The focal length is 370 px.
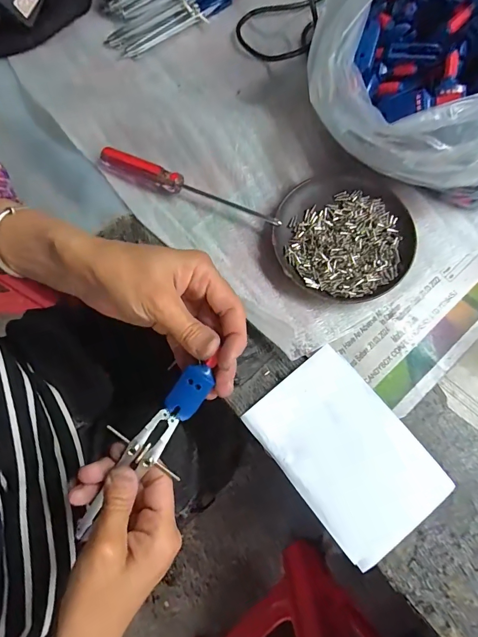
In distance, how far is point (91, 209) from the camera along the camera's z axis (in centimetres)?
36.1

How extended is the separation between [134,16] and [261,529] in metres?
0.92

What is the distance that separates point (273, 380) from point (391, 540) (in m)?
0.14

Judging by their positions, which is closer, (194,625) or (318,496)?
(318,496)

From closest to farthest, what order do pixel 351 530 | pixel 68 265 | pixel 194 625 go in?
pixel 68 265 → pixel 351 530 → pixel 194 625

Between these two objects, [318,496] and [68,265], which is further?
[318,496]

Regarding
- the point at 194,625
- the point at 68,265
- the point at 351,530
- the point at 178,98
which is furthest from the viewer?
the point at 194,625

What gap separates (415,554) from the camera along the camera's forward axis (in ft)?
0.87

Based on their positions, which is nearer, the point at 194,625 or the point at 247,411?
the point at 247,411

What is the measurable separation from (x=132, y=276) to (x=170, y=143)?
0.17 m

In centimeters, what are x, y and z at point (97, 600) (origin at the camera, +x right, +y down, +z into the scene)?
(-8.1, 16.1, 21.3)

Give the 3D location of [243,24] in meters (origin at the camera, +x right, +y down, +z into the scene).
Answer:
(0.005, -0.312, 0.396)

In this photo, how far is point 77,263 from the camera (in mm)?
239

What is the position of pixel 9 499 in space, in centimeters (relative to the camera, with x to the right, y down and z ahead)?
(-18.6, 14.7, 30.1)

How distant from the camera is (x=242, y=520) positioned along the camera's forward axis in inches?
33.24

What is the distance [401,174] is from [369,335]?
0.444ft

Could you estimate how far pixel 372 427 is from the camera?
29.1cm

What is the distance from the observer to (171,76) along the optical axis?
0.39 metres

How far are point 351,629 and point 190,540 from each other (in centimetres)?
36.1

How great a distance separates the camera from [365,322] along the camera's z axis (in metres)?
0.31

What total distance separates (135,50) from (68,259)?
291 mm

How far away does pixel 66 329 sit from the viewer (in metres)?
0.45

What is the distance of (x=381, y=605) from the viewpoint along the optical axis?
0.69 m
